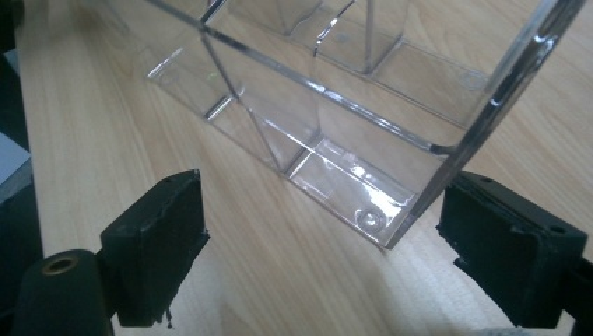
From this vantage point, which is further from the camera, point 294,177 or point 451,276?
point 294,177

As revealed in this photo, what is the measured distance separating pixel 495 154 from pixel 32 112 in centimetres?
36.7

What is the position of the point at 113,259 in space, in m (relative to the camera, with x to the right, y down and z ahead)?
(-0.038, 0.019, 0.063)

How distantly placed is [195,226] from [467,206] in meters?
0.077

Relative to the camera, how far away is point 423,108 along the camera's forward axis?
20.7 cm

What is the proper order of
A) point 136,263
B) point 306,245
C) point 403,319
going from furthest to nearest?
point 306,245
point 403,319
point 136,263

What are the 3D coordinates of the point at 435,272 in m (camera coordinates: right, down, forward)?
(0.076, 0.057, 0.165)

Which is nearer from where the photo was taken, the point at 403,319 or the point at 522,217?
the point at 522,217

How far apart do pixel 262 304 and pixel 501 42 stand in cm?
24.4

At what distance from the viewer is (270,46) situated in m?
0.254

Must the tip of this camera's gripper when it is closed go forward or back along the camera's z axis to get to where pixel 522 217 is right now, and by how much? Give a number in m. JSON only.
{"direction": "back", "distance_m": 0.045}

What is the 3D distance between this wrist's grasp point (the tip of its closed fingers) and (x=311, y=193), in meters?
0.082

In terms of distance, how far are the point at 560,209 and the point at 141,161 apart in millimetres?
270

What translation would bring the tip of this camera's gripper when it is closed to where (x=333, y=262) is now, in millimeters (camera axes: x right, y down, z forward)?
(13, 48, 62)

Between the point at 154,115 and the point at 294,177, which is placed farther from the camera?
the point at 154,115

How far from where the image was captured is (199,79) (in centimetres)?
25.2

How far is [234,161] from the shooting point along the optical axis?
0.213 metres

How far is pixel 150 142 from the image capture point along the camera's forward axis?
0.761 feet

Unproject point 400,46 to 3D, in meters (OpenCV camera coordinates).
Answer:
(0.081, -0.093, 0.233)

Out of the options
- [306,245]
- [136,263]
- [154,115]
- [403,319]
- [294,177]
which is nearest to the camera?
[136,263]

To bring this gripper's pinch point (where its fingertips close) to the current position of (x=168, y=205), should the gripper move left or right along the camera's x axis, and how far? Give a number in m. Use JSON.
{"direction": "left", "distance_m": 0.040}

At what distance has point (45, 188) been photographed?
23.0cm

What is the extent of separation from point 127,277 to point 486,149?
0.662ft

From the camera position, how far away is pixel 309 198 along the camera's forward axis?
0.193 meters

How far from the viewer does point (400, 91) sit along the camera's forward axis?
216mm

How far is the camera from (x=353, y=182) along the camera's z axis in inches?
7.58

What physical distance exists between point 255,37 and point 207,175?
0.431 feet
